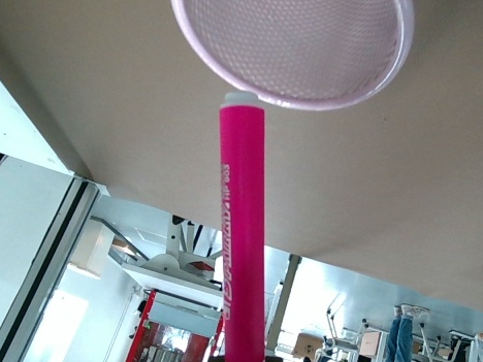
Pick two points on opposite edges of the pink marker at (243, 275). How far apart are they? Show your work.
Actual size: about 1.4 cm
Opposite edges: (224, 275), (263, 275)
Apparent size = 263 - 224 = 39 px
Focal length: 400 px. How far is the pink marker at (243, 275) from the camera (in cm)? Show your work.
Distance from the camera = focal length * actual size / apparent size = 400 * 1.4 / 39 = 14.4 cm
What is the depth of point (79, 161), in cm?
59.9
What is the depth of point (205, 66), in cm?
32.3
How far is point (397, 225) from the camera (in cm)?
51.1
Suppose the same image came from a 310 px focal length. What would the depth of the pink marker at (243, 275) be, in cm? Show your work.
Distance from the camera = focal length * actual size / apparent size = 310 * 1.4 / 39 = 11.1 cm
